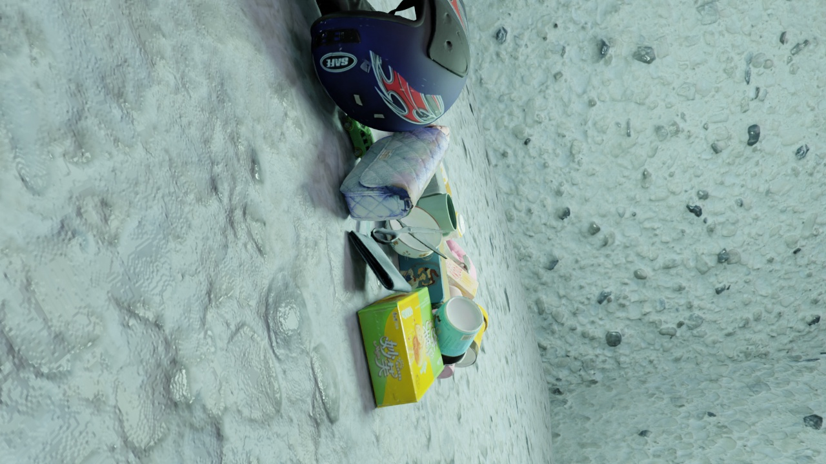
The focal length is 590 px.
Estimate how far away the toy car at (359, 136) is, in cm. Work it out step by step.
Edges: (344, 115), (361, 157)
Real size parallel to the image plane ~ 8.0 cm
Apparent size = sqrt((361 - 344)**2 + (157 - 115)**2) = 45 px
Distance = focal length * real size / apparent size = 590 * 8.0 / 45 = 104.9 cm
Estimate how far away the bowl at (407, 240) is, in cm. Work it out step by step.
Edges: (389, 227), (438, 227)
Real size parallel to the image plane ~ 9.5 cm
Apparent size = 438 - 389 = 49 px
Distance = focal length * real size / apparent size = 590 * 9.5 / 49 = 114.4 cm
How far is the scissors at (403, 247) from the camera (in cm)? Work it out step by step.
Edges: (371, 234), (440, 242)
Real size parallel to the image plane ~ 12.9 cm
Apparent size = sqrt((440 - 371)**2 + (242 - 234)**2) = 69 px
Distance = focal length * real size / apparent size = 590 * 12.9 / 69 = 110.3 cm
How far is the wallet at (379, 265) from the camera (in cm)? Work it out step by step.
Edges: (354, 231), (401, 292)
Real size parallel to the image plane ~ 12.7 cm
Apparent size = sqrt((401 - 354)**2 + (292 - 231)**2) = 77 px
Distance = focal length * real size / apparent size = 590 * 12.7 / 77 = 97.3 cm
